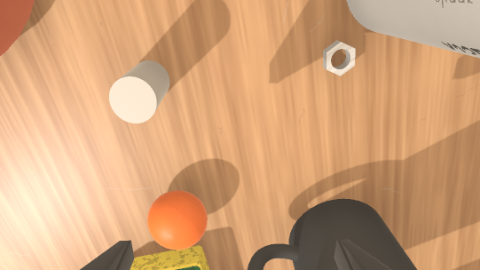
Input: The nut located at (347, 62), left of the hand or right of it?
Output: right
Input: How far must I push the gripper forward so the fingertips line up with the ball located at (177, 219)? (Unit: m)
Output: 0.052 meters
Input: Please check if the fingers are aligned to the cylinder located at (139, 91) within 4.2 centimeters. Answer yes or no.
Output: no
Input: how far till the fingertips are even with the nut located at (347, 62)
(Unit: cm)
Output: 8.3 centimeters
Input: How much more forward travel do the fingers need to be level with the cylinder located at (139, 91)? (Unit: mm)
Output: 41 millimeters
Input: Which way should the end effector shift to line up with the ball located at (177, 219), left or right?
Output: left
